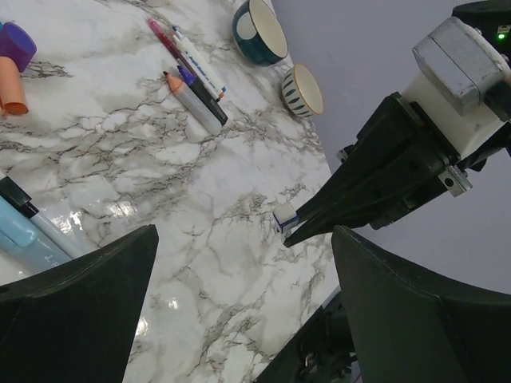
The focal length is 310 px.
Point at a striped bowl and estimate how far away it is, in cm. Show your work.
Location: (302, 96)
Edge pixels: (293, 68), (309, 115)
Span in pixels = √((309 - 293)² + (115 - 68)²) = 50 px
True span ≈ 9.8 cm
Depth = focal length × true span / span in pixels = 310 × 9.8 / 50 = 60.8 cm
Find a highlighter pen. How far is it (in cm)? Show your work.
Location: (192, 81)
Edge pixels: (178, 65), (226, 121)
Span in pixels = √((226 - 178)² + (121 - 65)²) = 74 px
True span ≈ 9.8 cm
Depth = focal length × true span / span in pixels = 310 × 9.8 / 74 = 41.1 cm
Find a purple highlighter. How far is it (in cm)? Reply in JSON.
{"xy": [18, 47], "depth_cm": 24.2}
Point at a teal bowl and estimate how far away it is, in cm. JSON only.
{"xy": [258, 32], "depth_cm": 50.6}
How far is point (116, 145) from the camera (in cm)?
31.8
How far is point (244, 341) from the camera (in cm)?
38.1
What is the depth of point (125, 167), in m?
0.319
